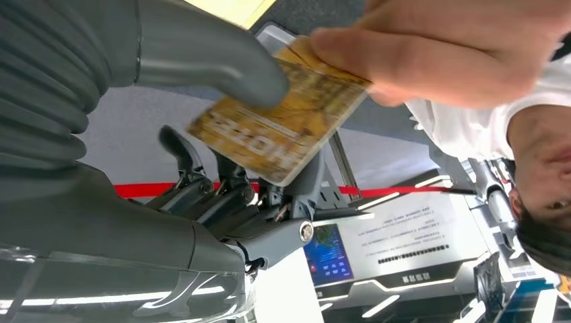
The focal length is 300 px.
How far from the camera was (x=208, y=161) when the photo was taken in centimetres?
306.1

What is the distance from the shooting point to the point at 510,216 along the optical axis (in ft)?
4.642

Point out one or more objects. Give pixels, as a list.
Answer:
- yellow-orange room key card [279, 128]
